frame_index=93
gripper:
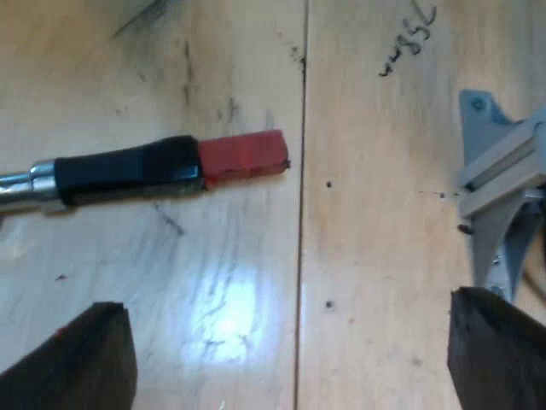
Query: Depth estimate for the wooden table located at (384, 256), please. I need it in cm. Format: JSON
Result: {"answer_cm": 29.4}
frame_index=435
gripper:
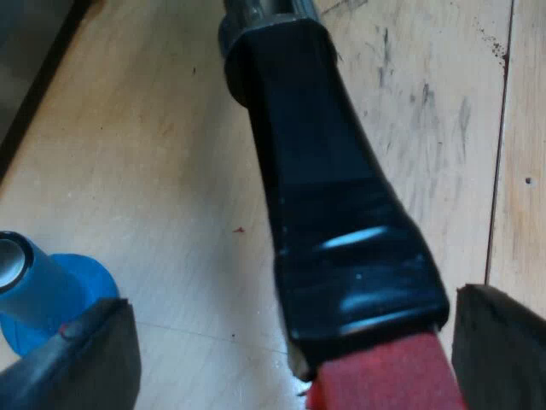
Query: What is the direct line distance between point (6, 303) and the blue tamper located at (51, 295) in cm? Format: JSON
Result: {"answer_cm": 1.9}
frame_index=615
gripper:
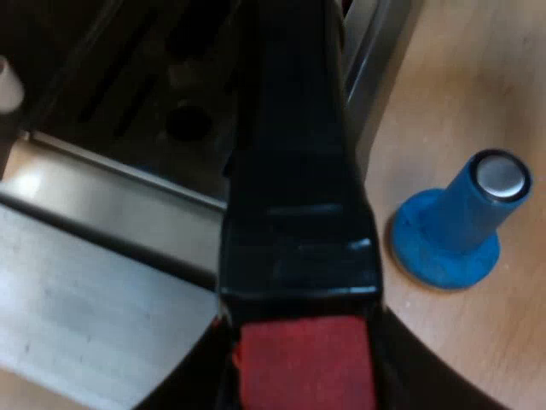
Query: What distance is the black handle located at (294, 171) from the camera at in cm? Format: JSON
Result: {"answer_cm": 8.9}
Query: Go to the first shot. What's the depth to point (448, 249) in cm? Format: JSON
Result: {"answer_cm": 30.1}
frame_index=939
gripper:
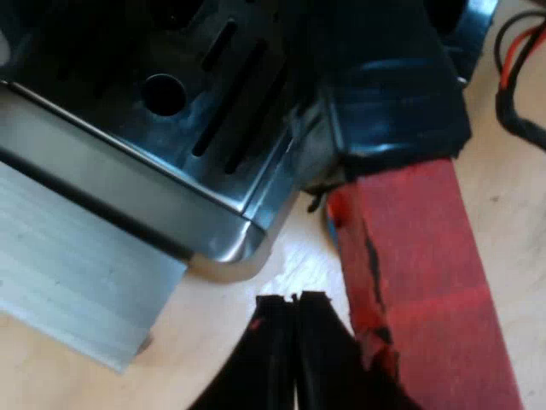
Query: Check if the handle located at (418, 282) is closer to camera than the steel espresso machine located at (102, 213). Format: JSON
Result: {"answer": true}
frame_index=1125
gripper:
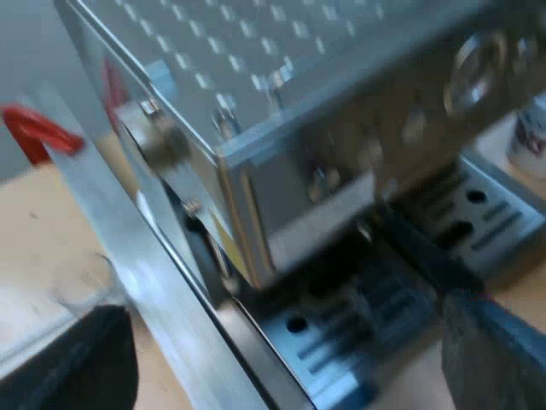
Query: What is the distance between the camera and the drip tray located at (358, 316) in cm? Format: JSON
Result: {"answer_cm": 44.7}
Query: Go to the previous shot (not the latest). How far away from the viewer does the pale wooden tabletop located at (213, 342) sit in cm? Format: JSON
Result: {"answer_cm": 26.5}
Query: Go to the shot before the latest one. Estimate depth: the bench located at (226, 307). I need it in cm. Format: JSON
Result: {"answer_cm": 27.0}
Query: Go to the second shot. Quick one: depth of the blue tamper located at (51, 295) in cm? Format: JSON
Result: {"answer_cm": 19.7}
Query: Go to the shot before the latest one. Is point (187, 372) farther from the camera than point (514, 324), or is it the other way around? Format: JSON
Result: {"answer": "point (514, 324)"}
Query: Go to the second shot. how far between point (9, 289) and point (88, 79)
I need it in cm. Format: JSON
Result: {"answer_cm": 15.8}
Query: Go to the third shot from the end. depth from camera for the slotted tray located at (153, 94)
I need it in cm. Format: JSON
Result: {"answer_cm": 21.8}
